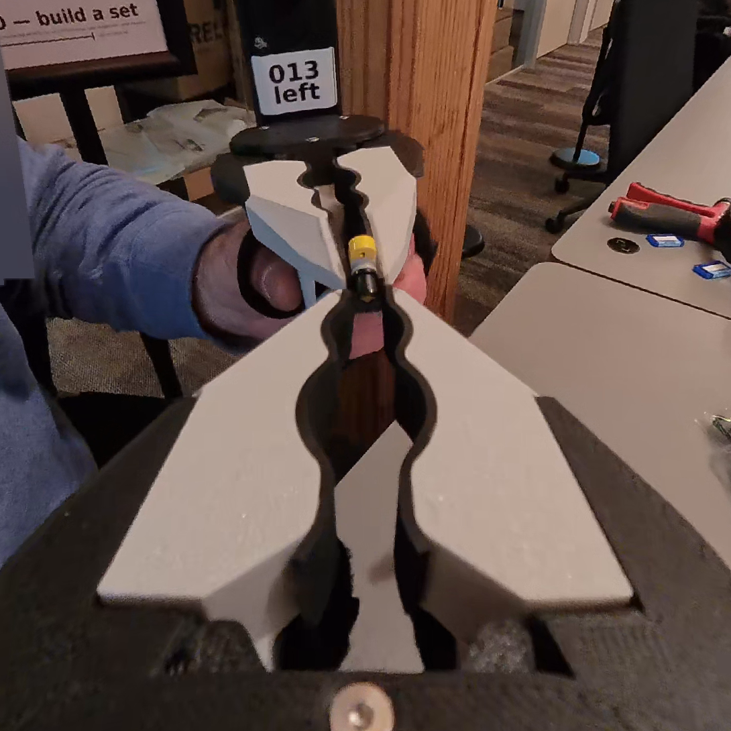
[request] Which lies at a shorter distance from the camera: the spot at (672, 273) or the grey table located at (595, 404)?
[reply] The grey table located at (595, 404).
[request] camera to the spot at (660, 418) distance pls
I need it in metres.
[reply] 0.415 meters.
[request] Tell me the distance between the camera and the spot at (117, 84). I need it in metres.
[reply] 0.546 meters.
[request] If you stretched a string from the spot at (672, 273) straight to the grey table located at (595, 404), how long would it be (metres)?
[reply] 0.236 meters.
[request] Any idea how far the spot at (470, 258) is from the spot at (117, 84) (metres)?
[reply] 1.575 meters.
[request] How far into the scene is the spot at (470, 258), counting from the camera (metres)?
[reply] 1.977 meters.
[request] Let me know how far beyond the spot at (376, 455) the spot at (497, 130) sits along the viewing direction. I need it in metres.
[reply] 2.563 meters.
